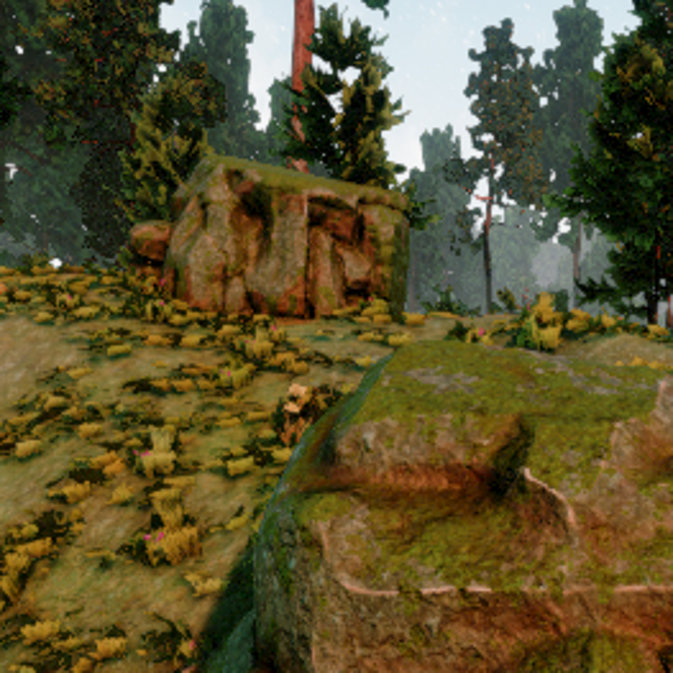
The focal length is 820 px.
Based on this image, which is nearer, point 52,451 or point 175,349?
point 52,451

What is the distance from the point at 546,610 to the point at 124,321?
10164 mm

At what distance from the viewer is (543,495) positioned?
376 centimetres

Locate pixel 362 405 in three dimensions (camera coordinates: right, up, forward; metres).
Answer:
(0.16, -0.39, 4.51)

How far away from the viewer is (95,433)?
986 centimetres

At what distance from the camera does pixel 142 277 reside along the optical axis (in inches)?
563

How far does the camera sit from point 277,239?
47.3 feet

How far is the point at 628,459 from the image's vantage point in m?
3.91

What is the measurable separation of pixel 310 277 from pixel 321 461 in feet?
33.3

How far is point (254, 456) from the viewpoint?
8.91 metres

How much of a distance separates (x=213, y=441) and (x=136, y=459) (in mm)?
871

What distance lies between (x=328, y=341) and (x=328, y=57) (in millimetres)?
7613

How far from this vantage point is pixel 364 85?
54.1 feet

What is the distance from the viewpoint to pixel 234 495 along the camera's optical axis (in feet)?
27.8

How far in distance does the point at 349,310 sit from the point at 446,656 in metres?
10.4

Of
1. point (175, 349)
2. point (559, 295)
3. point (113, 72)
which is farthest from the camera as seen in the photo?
point (559, 295)

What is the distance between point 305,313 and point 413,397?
10.0 meters

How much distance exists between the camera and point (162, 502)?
8.64 m

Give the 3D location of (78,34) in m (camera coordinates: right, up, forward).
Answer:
(-13.53, 16.05, 53.76)

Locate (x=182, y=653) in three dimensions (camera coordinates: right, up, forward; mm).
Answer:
(-1228, -2597, 6691)

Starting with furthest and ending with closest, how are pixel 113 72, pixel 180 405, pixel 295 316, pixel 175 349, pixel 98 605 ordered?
1. pixel 113 72
2. pixel 295 316
3. pixel 175 349
4. pixel 180 405
5. pixel 98 605

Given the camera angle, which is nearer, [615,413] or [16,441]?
[615,413]

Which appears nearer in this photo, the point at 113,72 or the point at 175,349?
the point at 175,349
